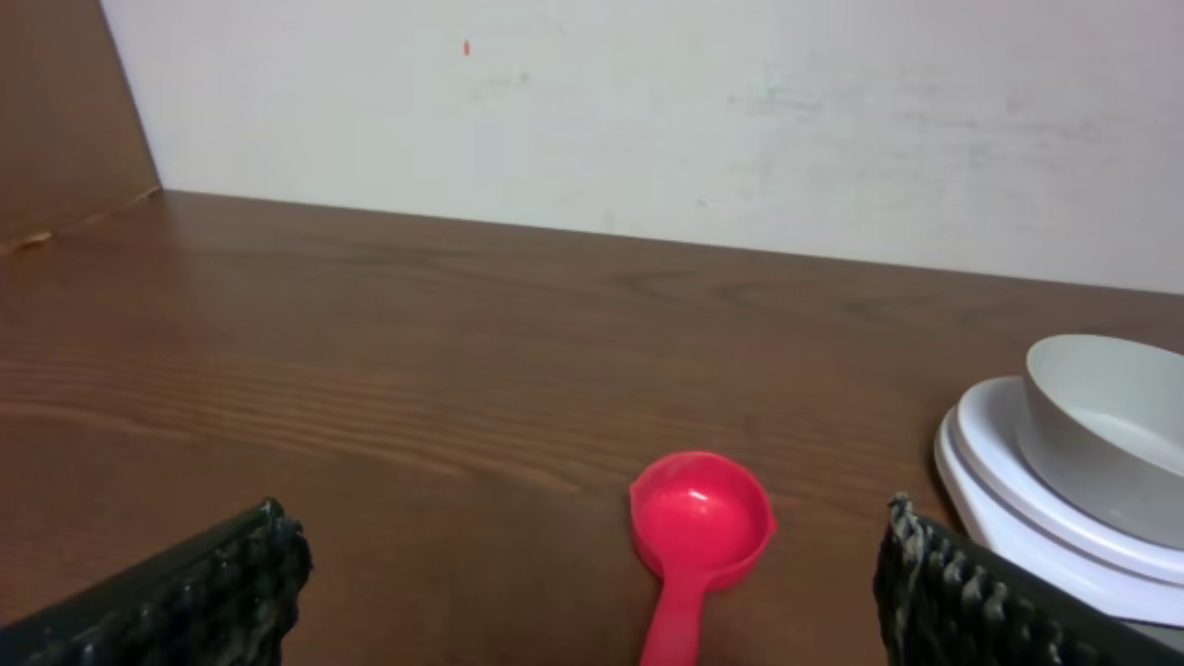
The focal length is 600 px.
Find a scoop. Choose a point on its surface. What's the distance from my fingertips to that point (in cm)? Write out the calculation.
Where the fingertips would meet: pixel (590, 545), depth ≈ 9.5 cm
Scoop: pixel (705, 526), depth ≈ 29.7 cm
Forward = object depth - fingertip depth = 29.7 - 9.5 = 20.2 cm
Right of the fingertips ≈ 5.5 cm
Down from the fingertips ≈ 6.2 cm
Total distance = √(forward² + right² + down²) = √(20.2² + 5.5² + 6.2²) = 21.8 cm
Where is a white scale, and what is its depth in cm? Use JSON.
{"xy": [1120, 572], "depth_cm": 26.7}
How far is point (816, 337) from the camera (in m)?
0.47
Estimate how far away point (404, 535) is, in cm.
28.8
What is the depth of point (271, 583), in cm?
8.7
